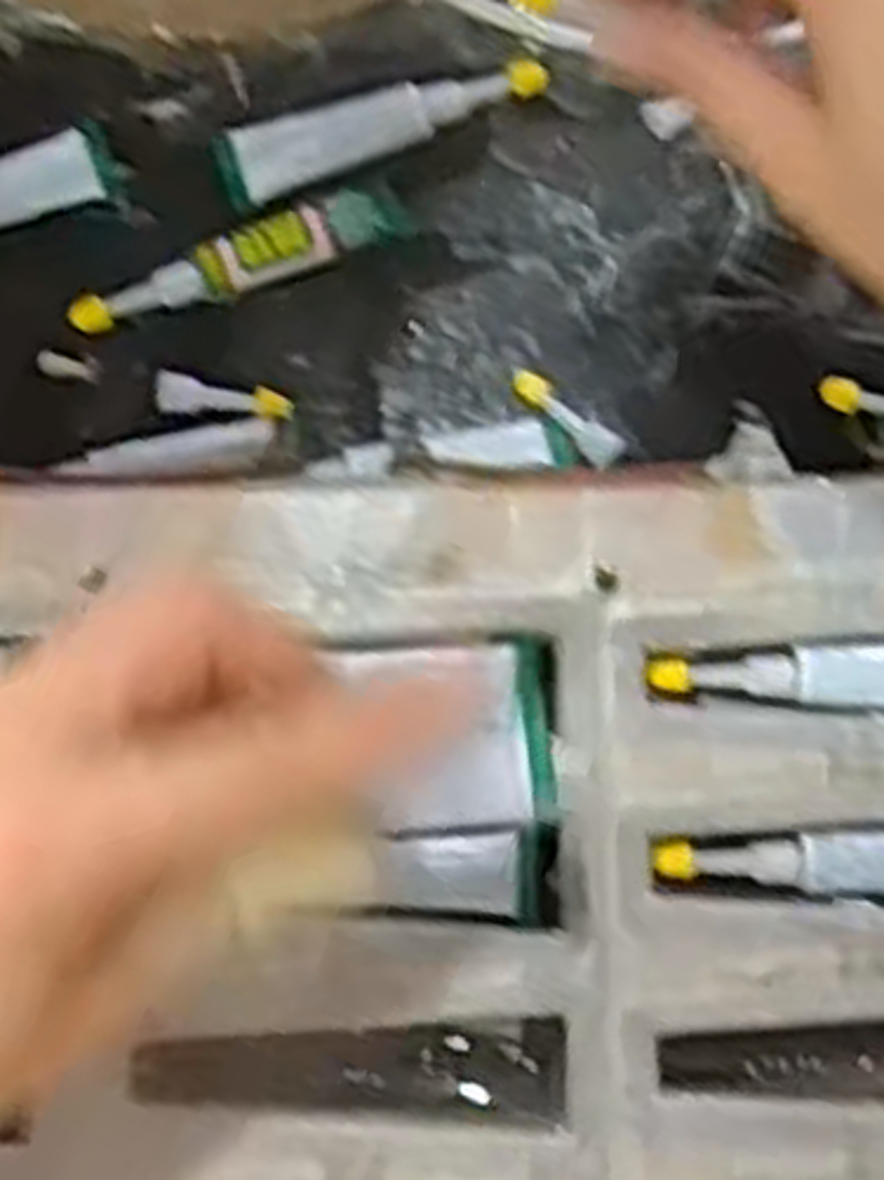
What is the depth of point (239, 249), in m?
0.414
